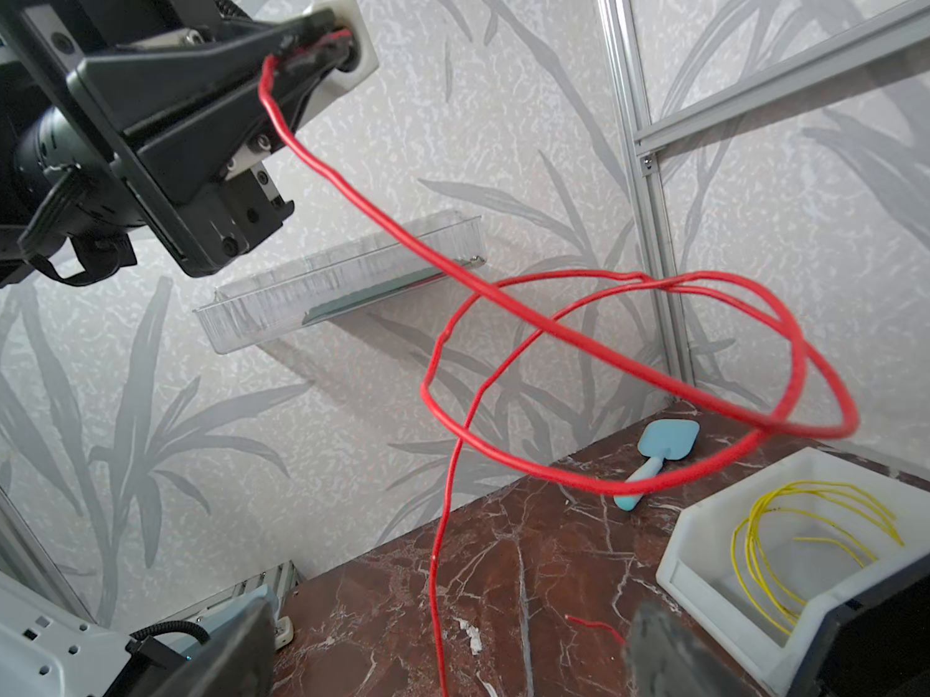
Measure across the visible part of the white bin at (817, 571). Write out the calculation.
True size ≈ 18.6 cm
Edges: (706, 629), (879, 474)
Apparent size = √((879 - 706)² + (629 - 474)²) = 232 px
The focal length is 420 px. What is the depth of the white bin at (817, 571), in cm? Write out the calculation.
Depth = focal length × true size / apparent size = 420 × 18.6 / 232 = 33.7 cm
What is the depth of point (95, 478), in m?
0.600
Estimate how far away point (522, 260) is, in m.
0.670
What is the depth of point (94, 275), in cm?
22.0
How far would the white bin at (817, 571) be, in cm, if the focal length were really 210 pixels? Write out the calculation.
Depth = focal length × true size / apparent size = 210 × 18.6 / 232 = 16.8 cm
